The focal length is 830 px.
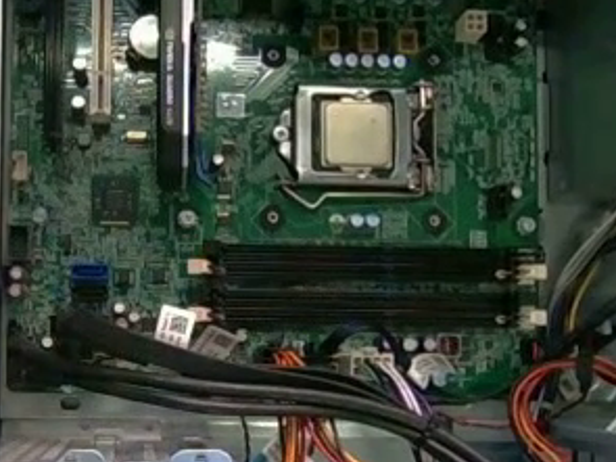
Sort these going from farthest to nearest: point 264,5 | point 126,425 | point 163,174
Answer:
point 264,5 > point 126,425 > point 163,174

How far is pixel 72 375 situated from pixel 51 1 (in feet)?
0.563

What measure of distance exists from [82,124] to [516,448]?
0.244 meters

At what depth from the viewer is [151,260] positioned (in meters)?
0.365

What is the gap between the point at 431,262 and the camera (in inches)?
15.32

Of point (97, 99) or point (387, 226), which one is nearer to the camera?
point (97, 99)

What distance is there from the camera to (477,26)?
0.408 meters

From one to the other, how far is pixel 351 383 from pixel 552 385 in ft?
0.343

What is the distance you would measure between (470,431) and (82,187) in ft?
0.679

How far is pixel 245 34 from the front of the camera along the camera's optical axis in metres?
0.393

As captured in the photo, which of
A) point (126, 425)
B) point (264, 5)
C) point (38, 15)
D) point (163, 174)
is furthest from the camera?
point (264, 5)

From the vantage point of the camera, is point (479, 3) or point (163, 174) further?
point (479, 3)

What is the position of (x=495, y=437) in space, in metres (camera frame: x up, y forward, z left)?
(-0.093, 0.379, -0.084)

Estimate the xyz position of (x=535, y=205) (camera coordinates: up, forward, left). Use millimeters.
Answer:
(10, 408, -104)

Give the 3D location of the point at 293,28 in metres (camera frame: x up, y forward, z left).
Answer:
(0.092, 0.397, 0.008)

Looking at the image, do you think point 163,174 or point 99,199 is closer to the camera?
point 163,174

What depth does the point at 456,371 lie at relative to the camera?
384 millimetres

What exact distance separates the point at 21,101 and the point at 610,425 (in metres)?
0.289

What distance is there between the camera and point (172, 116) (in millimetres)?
310

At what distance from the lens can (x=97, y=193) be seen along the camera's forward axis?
36.5 cm

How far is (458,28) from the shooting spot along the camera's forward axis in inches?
16.10

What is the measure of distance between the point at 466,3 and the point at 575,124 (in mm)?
76

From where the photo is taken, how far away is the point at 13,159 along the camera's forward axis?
0.359 meters
